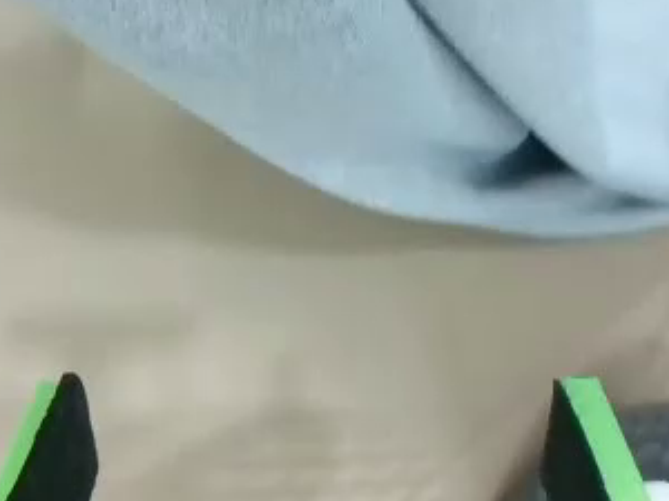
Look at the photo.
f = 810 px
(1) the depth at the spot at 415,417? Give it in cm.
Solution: Roughly 40.9 cm from the viewpoint.
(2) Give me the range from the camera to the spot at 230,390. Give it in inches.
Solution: 15.0 in.
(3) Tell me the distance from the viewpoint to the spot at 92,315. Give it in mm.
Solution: The camera is 364 mm from the spot at 92,315.
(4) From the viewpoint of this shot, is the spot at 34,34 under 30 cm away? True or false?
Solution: false
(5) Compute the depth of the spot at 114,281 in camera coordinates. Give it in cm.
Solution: Looks like 36.9 cm.
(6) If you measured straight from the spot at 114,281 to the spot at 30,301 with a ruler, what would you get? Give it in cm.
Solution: About 4.1 cm apart.
